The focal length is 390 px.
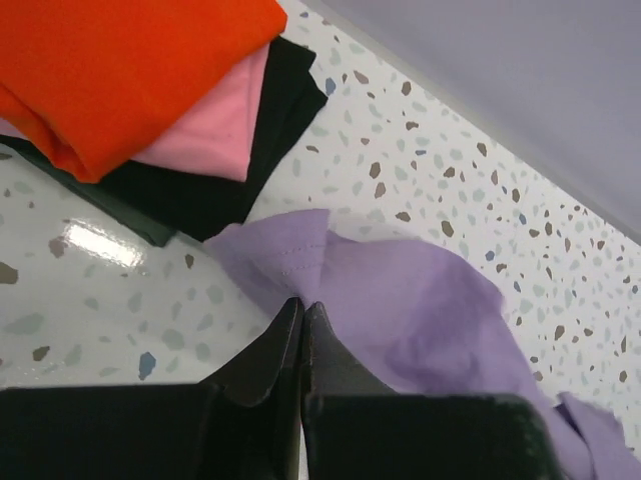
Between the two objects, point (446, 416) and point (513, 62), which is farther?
point (513, 62)

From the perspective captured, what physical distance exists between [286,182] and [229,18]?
0.486 feet

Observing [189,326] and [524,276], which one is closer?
[189,326]

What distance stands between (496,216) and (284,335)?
0.46m

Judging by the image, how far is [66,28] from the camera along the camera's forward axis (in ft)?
0.78

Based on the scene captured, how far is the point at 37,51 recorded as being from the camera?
0.23 m

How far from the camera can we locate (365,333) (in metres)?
0.37

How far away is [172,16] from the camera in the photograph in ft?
0.90

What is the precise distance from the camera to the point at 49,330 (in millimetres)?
292

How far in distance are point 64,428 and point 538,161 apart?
619 millimetres

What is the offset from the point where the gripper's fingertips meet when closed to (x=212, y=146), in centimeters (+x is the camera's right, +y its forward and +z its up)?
(-7.8, 14.7, 9.8)

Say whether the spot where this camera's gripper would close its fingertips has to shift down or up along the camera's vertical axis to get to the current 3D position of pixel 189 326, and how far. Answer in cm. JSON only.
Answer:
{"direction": "down", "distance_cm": 4.7}

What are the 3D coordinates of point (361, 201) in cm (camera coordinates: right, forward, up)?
(3.6, 41.8, 4.5)

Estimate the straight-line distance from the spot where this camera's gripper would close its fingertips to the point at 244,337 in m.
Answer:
0.22

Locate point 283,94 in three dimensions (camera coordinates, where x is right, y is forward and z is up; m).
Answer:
(-0.039, 0.355, 0.136)

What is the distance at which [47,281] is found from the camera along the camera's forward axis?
29.6cm

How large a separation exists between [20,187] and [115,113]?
4.88 inches

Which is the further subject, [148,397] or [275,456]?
[275,456]

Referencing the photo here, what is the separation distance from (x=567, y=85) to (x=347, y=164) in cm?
27.2

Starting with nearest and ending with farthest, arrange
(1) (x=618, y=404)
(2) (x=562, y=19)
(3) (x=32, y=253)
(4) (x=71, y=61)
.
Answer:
1. (4) (x=71, y=61)
2. (3) (x=32, y=253)
3. (2) (x=562, y=19)
4. (1) (x=618, y=404)

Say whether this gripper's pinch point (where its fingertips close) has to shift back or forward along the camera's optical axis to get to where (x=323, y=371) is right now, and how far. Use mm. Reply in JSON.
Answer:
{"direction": "back", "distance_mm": 67}

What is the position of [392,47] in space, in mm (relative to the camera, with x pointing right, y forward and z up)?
(79, 468, 237)

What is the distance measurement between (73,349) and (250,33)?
286 millimetres

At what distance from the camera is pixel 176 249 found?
1.105 ft

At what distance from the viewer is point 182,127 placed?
28.9 cm

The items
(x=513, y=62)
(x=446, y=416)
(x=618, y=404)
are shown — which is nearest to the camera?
(x=446, y=416)

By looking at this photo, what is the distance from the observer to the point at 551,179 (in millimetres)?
551
